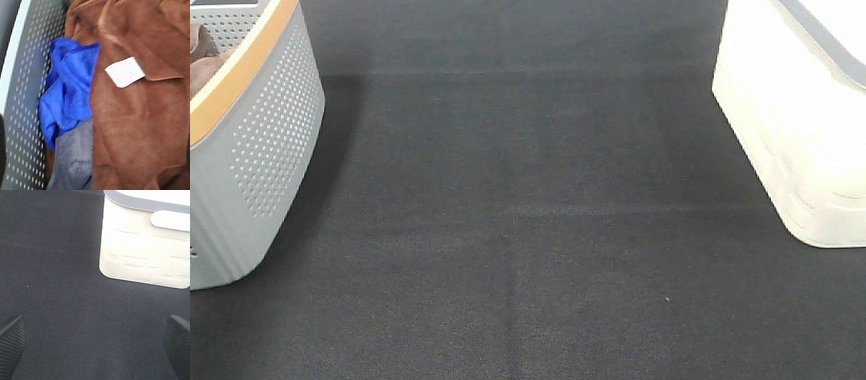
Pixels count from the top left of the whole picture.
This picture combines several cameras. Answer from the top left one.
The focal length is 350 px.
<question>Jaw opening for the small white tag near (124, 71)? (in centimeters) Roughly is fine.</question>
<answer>3 cm</answer>
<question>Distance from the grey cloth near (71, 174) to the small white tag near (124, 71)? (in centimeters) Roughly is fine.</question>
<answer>12 cm</answer>
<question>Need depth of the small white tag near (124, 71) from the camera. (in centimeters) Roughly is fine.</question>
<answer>37 cm</answer>
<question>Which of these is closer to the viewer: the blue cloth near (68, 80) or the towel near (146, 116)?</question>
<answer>the towel</answer>
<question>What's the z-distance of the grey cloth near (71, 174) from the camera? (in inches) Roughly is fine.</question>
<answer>14 in</answer>
